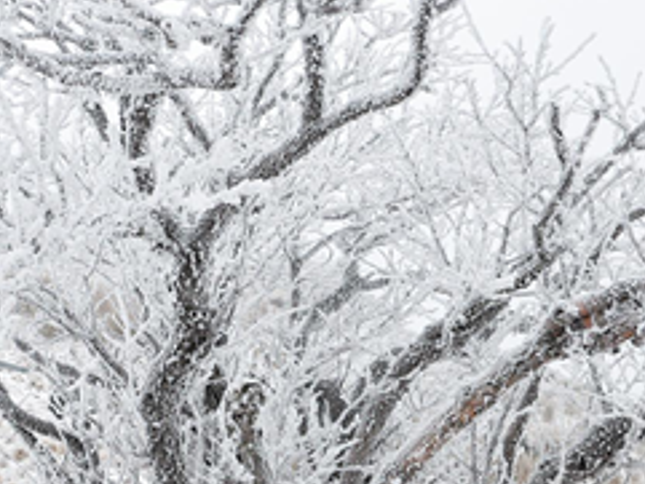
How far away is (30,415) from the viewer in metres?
2.92

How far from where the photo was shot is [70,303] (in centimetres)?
251

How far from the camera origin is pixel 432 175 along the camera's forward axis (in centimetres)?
350

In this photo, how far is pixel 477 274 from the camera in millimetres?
2567

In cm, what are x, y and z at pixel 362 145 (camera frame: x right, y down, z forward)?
(14, -38, 335)

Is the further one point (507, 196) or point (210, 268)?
point (507, 196)

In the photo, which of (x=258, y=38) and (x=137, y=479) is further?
(x=258, y=38)

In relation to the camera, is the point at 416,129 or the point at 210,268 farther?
the point at 416,129

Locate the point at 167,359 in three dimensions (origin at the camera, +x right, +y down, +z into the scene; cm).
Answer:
(-43, 32, 231)

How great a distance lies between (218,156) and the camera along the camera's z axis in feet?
5.78

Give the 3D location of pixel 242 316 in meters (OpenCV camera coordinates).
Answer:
(-0.31, 0.28, 3.18)

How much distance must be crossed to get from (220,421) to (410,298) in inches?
42.9

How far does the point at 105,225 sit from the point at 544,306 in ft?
4.88

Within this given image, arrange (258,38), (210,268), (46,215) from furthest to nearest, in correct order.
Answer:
(258,38)
(210,268)
(46,215)

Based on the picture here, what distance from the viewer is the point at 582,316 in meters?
2.34

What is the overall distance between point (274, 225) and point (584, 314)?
90cm

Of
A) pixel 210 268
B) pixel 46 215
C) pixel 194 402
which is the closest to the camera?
pixel 46 215

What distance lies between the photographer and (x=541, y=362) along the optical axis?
7.98ft

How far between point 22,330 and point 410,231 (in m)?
1.55

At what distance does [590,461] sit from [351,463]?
84 cm

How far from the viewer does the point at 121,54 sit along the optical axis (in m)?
1.65

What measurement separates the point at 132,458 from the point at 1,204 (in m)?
1.17

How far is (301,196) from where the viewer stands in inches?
118
